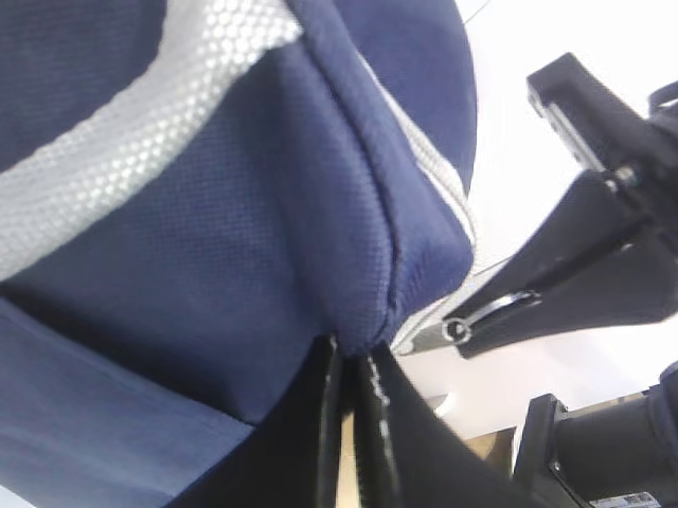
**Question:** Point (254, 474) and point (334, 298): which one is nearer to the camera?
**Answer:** point (254, 474)

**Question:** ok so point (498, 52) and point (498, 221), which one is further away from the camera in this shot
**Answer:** point (498, 221)

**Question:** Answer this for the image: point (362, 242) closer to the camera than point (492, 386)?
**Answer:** yes

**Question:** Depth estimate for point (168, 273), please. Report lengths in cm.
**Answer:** 11.9

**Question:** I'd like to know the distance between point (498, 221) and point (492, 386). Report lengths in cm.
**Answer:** 64.6

